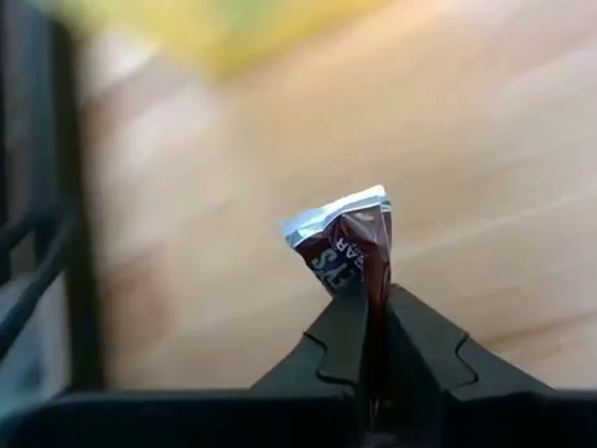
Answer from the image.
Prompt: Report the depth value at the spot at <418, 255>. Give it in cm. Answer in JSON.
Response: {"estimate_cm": 13.4}

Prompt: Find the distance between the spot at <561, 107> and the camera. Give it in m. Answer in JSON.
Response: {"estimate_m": 0.122}

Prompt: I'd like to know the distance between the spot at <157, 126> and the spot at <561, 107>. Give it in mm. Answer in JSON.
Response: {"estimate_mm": 163}

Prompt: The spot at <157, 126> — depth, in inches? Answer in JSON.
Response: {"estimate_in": 7.8}

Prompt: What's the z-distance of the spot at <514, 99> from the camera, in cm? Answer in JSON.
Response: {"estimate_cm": 12.9}

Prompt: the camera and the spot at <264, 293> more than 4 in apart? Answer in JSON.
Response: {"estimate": true}

